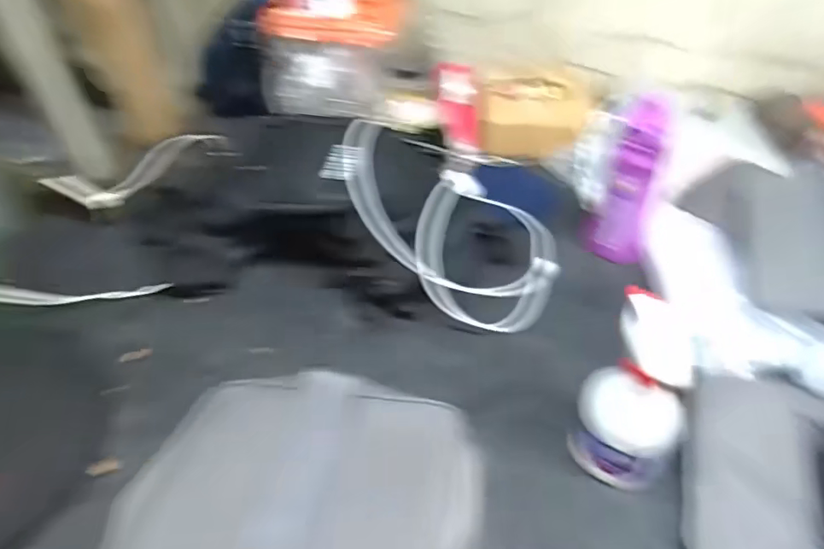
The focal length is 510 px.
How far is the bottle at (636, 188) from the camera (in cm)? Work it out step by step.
Edges: (655, 92), (610, 262)
Actual span ≈ 24.0 cm
Span in pixels = √((655 - 610)² + (262 - 92)²) = 176 px
Distance = focal length × actual span / span in pixels = 510 × 24.0 / 176 = 69.5 cm
